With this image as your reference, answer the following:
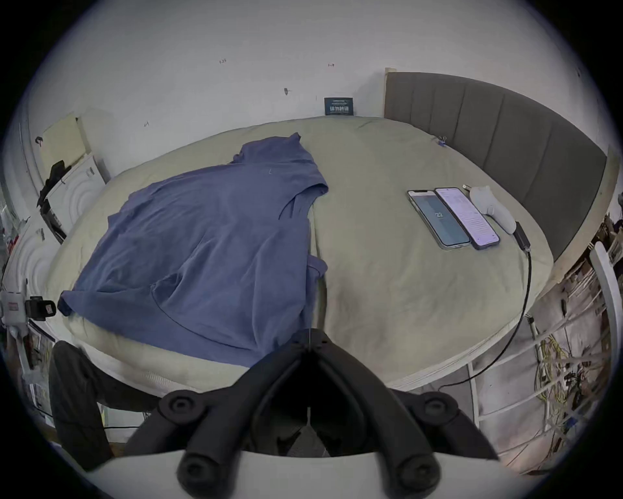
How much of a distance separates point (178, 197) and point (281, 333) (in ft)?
1.31

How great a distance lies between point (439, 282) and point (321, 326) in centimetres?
15.8

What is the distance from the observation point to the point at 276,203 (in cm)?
30.7

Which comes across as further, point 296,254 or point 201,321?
point 296,254

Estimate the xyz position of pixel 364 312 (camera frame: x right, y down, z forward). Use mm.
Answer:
(57, 67, 185)

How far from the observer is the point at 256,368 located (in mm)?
67

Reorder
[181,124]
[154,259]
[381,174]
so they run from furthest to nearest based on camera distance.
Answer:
1. [181,124]
2. [381,174]
3. [154,259]

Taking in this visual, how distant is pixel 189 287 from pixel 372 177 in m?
0.38

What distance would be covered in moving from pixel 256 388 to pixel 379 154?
1.686 feet

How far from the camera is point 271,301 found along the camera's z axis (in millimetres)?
184

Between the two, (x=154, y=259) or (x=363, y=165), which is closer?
(x=154, y=259)

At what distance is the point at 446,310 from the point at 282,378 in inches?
8.11

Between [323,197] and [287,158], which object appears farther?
[287,158]

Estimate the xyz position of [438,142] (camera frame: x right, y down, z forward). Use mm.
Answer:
(428, -362, 458)

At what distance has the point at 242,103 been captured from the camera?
0.80 m

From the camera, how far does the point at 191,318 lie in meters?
0.18

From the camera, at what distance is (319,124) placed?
0.71 metres

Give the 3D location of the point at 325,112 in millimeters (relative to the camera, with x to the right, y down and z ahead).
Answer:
(85, -830, 917)

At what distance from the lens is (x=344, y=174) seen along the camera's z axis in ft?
1.19

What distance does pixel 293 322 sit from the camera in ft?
0.57

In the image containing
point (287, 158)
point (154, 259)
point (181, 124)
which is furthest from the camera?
point (181, 124)

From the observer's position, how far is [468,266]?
0.20m

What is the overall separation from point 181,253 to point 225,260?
3.67 inches
